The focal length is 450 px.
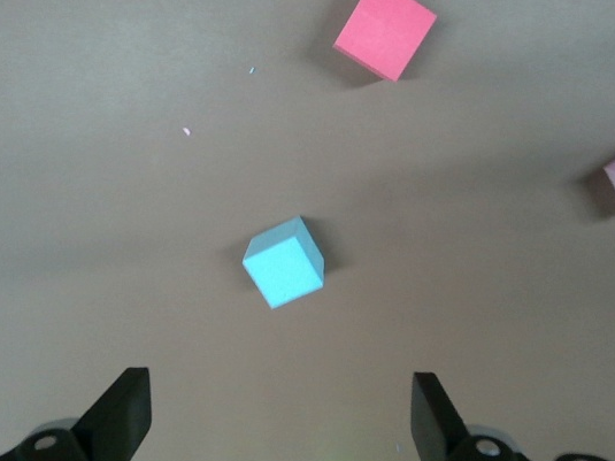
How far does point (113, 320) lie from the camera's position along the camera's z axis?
1.754ft

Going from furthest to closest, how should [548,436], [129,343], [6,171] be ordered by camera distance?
[548,436]
[129,343]
[6,171]

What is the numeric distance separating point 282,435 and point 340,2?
20.52 inches

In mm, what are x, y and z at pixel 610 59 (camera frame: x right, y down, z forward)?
(290, -164, 419)

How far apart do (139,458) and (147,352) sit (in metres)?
0.179

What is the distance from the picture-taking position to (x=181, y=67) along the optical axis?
42.9 cm

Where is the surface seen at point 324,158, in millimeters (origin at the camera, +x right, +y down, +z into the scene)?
(18, -75, 459)

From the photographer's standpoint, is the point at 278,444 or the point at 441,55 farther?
the point at 278,444

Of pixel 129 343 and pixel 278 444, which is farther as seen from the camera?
pixel 278 444

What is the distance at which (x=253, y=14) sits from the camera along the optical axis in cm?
41.2

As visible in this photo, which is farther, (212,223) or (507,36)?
(212,223)

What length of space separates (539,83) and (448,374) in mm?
349

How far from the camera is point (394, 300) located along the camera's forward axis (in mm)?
517

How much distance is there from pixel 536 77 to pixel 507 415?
41.6 centimetres

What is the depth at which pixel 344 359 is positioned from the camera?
0.548m

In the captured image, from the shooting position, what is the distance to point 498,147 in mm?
451

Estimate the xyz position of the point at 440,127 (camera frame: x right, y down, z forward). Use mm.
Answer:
(134, -104, 445)

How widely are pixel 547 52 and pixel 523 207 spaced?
0.155 metres

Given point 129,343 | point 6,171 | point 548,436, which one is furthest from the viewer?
point 548,436

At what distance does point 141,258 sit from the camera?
1.654 ft

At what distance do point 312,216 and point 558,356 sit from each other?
350 millimetres

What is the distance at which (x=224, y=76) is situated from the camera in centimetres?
43.2

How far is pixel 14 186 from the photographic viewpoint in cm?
47.6
